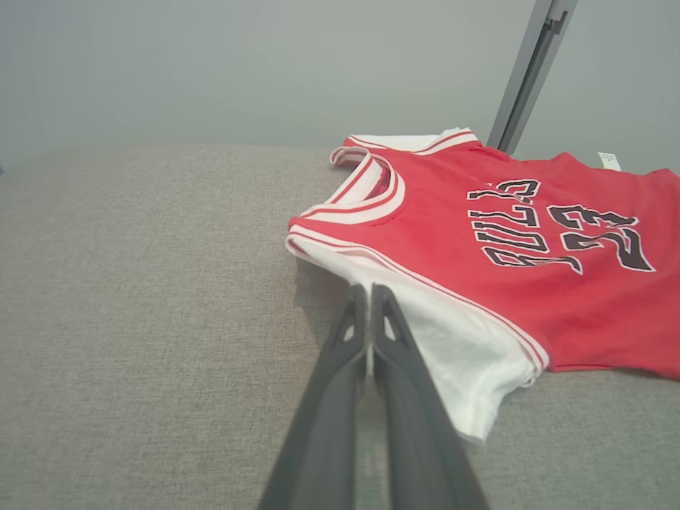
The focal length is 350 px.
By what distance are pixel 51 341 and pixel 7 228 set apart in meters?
0.14

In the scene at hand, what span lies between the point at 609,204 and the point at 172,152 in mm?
450

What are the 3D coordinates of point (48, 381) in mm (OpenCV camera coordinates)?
(-149, 65, 184)

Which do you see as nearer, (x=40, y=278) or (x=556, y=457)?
(x=556, y=457)

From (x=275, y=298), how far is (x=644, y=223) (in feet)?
1.09

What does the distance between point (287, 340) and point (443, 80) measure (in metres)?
0.58

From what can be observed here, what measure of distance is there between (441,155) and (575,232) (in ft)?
0.55

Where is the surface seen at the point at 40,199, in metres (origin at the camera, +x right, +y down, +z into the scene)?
(-0.250, -0.046, 0.310)

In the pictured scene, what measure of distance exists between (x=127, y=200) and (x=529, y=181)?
1.198 feet

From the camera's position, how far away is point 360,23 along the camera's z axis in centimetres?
54.8

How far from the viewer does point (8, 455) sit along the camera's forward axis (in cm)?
15.8

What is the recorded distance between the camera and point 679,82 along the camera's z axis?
590 millimetres

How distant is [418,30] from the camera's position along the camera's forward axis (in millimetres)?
555

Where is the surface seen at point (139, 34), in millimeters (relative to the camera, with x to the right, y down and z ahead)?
(-298, -331, 551)

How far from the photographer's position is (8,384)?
0.18 m

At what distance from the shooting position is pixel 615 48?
56.3 centimetres

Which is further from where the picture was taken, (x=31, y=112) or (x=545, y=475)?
(x=31, y=112)

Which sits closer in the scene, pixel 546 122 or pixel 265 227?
pixel 265 227

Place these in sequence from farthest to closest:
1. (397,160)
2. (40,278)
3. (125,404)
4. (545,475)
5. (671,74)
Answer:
(671,74), (397,160), (40,278), (125,404), (545,475)

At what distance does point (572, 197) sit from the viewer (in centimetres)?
32.2

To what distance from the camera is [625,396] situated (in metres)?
0.18

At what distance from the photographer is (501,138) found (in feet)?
2.24

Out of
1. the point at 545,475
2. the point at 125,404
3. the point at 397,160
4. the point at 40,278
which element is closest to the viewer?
the point at 545,475
